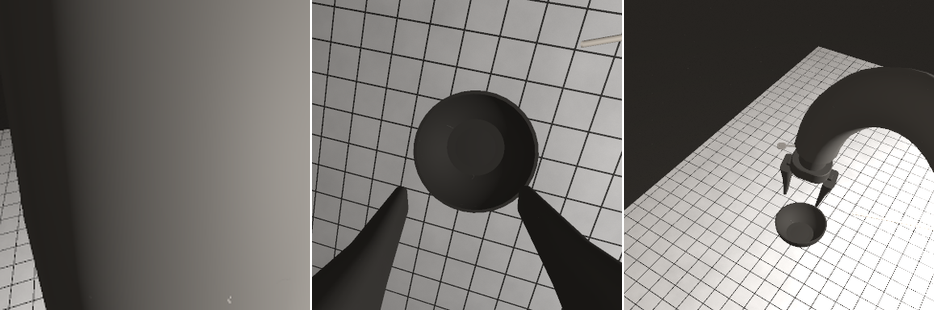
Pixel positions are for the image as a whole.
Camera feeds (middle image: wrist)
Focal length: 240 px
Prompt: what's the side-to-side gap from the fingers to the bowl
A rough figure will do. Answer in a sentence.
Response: Lining my fingers up with the bowl takes a sideways move of 0.02 m right.

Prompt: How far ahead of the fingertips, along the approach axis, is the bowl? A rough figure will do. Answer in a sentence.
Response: Projected onto the approach axis, the distance from the fingertips to the bowl comes to 0.13 m.

